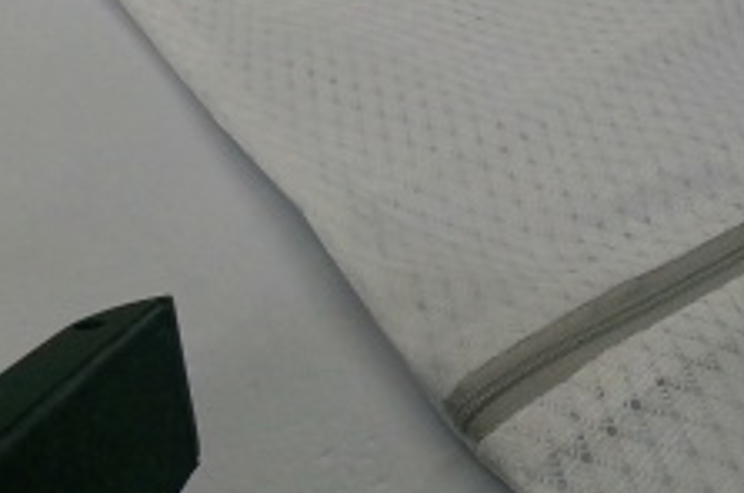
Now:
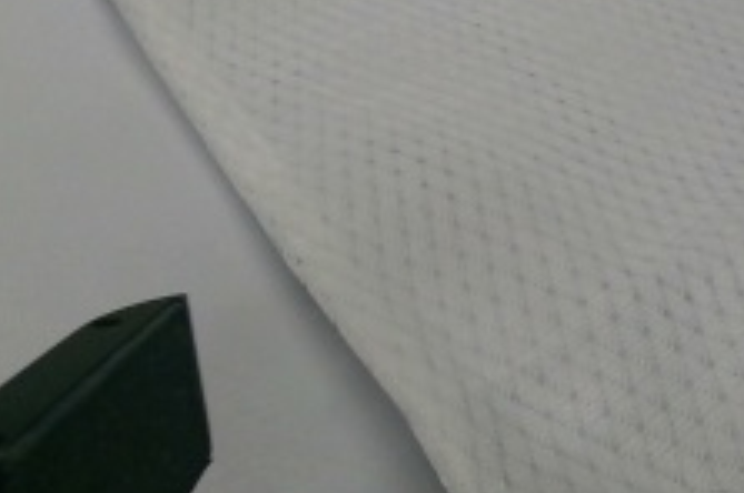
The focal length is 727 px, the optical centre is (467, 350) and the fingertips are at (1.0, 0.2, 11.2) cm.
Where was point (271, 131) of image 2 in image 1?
[209, 34]
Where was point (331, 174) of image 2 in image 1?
[257, 60]
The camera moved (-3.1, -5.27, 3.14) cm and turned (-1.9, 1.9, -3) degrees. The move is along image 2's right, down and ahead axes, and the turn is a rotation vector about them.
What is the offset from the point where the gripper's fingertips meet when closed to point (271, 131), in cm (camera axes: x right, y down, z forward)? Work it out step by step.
In image 1: (209, 34)
Lens distortion: small
With the camera's turn undone = (209, 34) rotated by (1.9, -1.9, 3) degrees = (195, -13)
Disparity in y = -13 - 131 = -144 px
Pixels from centre = -13 - 350 = -363 px
Depth = (focal length * move down - pixels from centre * move ahead) / disparity = (727 * (-5.27) - (-363) * 3.14) / (-144) = (-3831.29 - (-1139.82)) / (-144) = -2691.47 / (-144) = 18.7 cm
Right of the camera = (x - centre x) * depth / focal length = (271 - 467) * 18.7 / 727 = -5.0 cm
Down from the camera = (y - centre y) * depth / focal length = (131 - 350) * 18.7 / 727 = -5.6 cm
Offset = (right, down, depth) - fingertips = (-5.0, -5.6, 18.7) - (1.0, 0.2, 11.2) = (-6.0, -5.8, 7.5) cm
Between the fingers? no
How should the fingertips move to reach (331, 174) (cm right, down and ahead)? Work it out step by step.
In image 1: (257, 60)
Lens distortion: small
With the camera's turn undone = (257, 60) rotated by (1.9, -1.9, 3) degrees = (244, 17)
Disparity in y = 17 - 174 = -157 px
Pixels from centre = 17 - 350 = -333 px
Depth = (focal length * move down - pixels from centre * move ahead) / disparity = (727 * (-5.27) - (-333) * 3.14) / (-157) = (-3831.29 - (-1045.62)) / (-157) = -2785.67 / (-157) = 17.7 cm
Right of the camera = (x - centre x) * depth / focal length = (331 - 467) * 17.7 / 727 = -3.3 cm
Down from the camera = (y - centre y) * depth / focal length = (174 - 350) * 17.7 / 727 = -4.3 cm
Offset = (right, down, depth) - fingertips = (-3.3, -4.3, 17.7) - (1.0, 0.2, 11.2) = (-4.3, -4.5, 6.5) cm
Between the fingers? no
